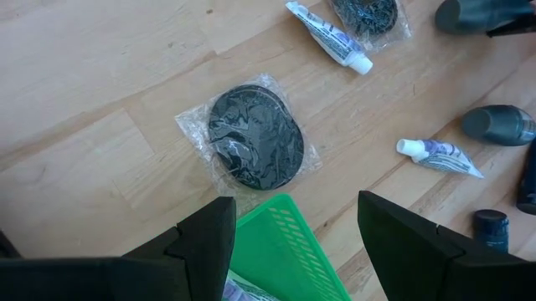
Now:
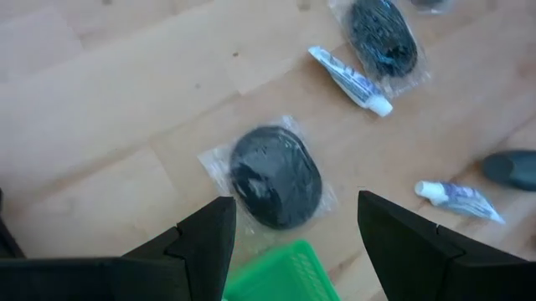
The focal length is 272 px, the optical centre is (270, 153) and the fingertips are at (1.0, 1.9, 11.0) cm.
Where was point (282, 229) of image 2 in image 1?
[265, 189]
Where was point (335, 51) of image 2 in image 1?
[313, 8]
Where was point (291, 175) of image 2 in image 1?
[271, 135]
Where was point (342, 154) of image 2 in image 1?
[323, 113]
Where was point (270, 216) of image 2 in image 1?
[251, 177]
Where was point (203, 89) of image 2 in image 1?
[176, 48]
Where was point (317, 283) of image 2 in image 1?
[301, 238]
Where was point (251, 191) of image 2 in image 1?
[231, 151]
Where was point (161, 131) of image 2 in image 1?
[133, 92]
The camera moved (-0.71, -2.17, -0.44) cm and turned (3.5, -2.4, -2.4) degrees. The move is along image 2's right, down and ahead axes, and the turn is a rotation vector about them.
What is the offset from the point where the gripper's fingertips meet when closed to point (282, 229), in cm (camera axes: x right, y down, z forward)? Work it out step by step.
Same point in image 1: (265, 189)
Lens distortion: small
Without the rotation = (265, 189) rotated by (-3.5, 2.4, 2.4) degrees = (275, 206)
Shift in y = 206 - 229 = -23 px
Pixels from centre = 206 - 153 = 53 px
Depth = (focal length · move down - pixels from centre · move ahead) / shift = (272 · (-2.17) - 53 · (-0.44)) / (-23) = (-590.24 - (-23.32)) / (-23) = -566.92 / (-23) = 24.6 cm
Right of the camera = (x - centre x) · depth / focal length = (282 - 270) · 24.6 / 272 = 1.1 cm
Down from the camera = (y - centre y) · depth / focal length = (229 - 153) · 24.6 / 272 = 6.9 cm
Offset = (right, down, depth) - fingertips = (1.1, 6.9, 24.6) - (1.0, 1.9, 11.0) = (0.1, 5.0, 13.6) cm
Between the fingers? no
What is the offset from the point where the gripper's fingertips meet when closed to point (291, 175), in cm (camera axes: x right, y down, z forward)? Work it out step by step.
Same point in image 1: (271, 135)
Lens distortion: small
Without the rotation = (271, 135) rotated by (-3.5, 2.4, 2.4) degrees = (283, 152)
Shift in y = 152 - 175 = -23 px
Pixels from centre = 152 - 153 = -1 px
Depth = (focal length · move down - pixels from centre · move ahead) / shift = (272 · (-2.17) - (-1) · (-0.44)) / (-23) = (-590.24 - 0.44) / (-23) = -590.68 / (-23) = 25.7 cm
Right of the camera = (x - centre x) · depth / focal length = (291 - 270) · 25.7 / 272 = 2.0 cm
Down from the camera = (y - centre y) · depth / focal length = (175 - 153) · 25.7 / 272 = 2.1 cm
Offset = (right, down, depth) - fingertips = (2.0, 2.1, 25.7) - (1.0, 1.9, 11.0) = (1.0, 0.2, 14.7) cm
Between the fingers? no
